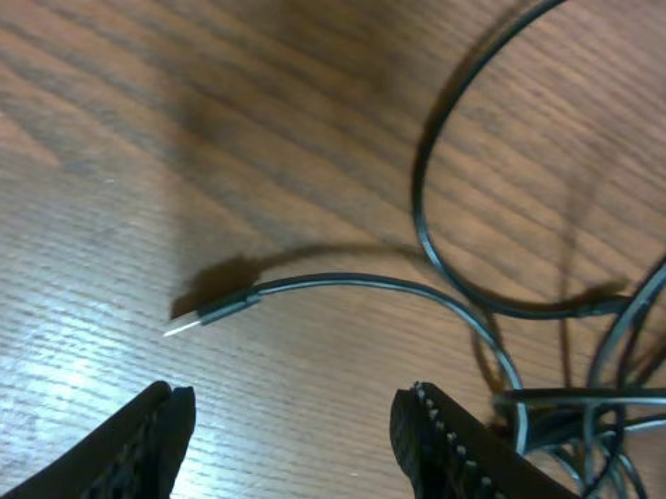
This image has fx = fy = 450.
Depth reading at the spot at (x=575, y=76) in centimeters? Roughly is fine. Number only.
20
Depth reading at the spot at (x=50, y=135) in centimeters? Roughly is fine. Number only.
14
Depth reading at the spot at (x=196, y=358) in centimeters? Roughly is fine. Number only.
17
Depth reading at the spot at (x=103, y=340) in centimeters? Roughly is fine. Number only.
16
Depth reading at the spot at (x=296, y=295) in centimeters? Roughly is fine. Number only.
18
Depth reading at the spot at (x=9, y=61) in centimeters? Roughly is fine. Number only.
14
